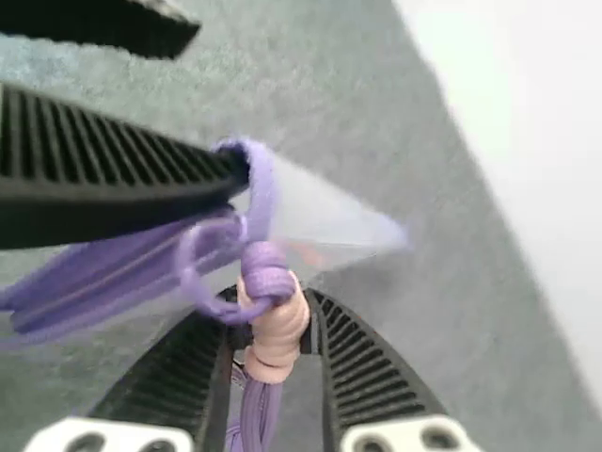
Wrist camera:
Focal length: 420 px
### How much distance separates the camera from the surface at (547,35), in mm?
401

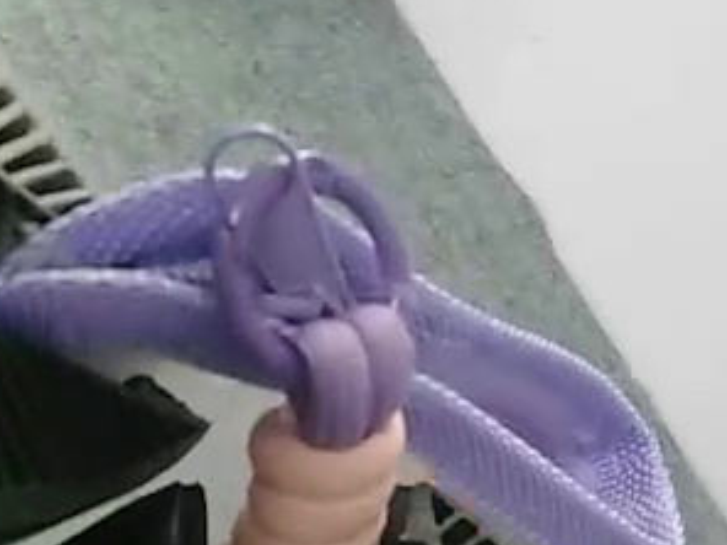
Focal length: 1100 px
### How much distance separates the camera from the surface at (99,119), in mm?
448

